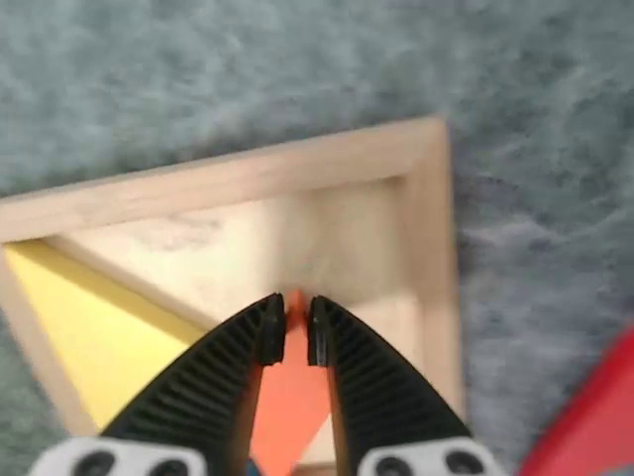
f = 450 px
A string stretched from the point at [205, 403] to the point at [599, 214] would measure 10.4 cm.
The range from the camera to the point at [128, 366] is 12.7 cm.
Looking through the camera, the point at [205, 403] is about 8.7 cm away.
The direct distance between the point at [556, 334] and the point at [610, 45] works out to 7.7 cm.
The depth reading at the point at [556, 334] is 13.0 cm.
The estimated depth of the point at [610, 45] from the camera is 9.8 cm.
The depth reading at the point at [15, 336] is 13.5 cm.
